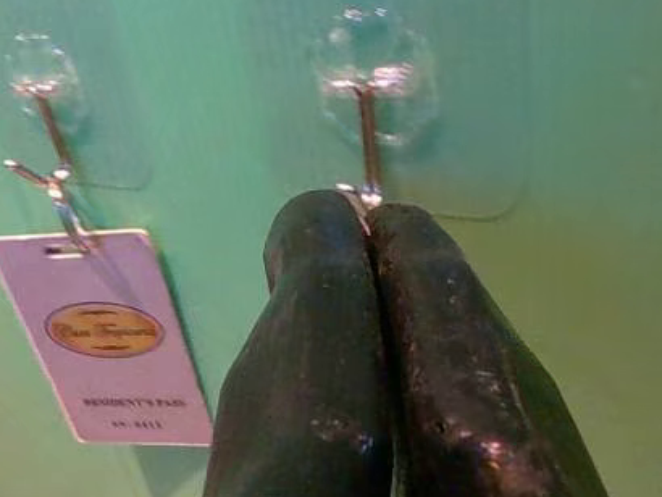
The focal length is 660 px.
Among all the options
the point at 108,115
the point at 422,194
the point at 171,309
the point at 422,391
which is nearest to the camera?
the point at 422,391

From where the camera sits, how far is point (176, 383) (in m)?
0.203

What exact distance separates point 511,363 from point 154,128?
0.116 m

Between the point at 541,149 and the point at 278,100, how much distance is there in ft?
0.180

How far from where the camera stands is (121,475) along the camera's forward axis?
259 mm

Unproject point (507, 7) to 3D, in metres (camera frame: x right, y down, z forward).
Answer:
(0.031, -0.042, 0.109)

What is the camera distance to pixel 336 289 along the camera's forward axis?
0.072 metres

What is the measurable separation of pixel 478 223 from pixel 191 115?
0.070 metres

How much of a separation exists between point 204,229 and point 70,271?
46mm

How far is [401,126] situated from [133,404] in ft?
0.448

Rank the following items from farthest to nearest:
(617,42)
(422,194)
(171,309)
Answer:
(171,309) > (422,194) > (617,42)

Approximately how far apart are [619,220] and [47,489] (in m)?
0.280

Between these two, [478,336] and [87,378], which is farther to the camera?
[87,378]

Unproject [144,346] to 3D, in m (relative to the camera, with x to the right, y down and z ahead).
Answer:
(-0.056, 0.029, 0.197)

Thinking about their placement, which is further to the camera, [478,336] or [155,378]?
[155,378]

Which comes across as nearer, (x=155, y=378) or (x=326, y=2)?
(x=326, y=2)

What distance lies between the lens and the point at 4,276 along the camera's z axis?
0.188 m

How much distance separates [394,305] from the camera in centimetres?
7.5

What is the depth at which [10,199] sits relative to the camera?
0.195m

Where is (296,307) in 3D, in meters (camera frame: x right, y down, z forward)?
(-0.004, 0.006, 0.070)

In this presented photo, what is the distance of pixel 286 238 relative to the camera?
0.088m

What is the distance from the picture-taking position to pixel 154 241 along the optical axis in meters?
0.178

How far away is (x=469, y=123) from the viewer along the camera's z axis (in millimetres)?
123
